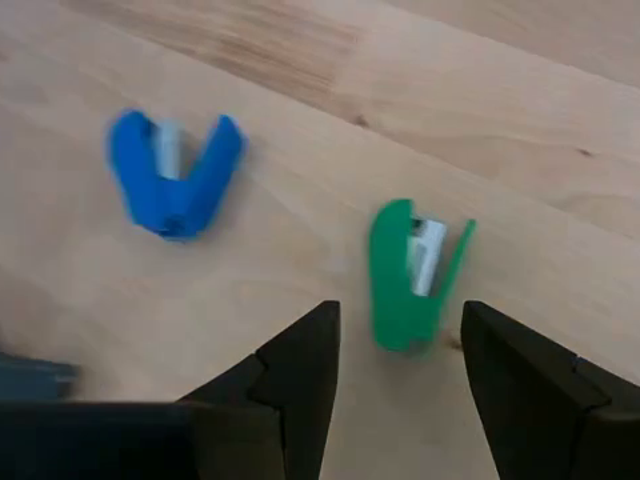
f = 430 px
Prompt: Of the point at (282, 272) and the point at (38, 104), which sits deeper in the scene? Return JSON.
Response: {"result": "point at (38, 104)"}

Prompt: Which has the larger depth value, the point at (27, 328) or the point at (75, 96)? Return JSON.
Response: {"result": "point at (75, 96)"}

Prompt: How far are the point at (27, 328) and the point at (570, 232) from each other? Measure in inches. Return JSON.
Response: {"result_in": 6.6}

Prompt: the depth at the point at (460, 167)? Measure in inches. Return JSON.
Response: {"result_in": 5.1}

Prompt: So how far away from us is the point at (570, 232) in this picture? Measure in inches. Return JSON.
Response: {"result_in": 4.6}

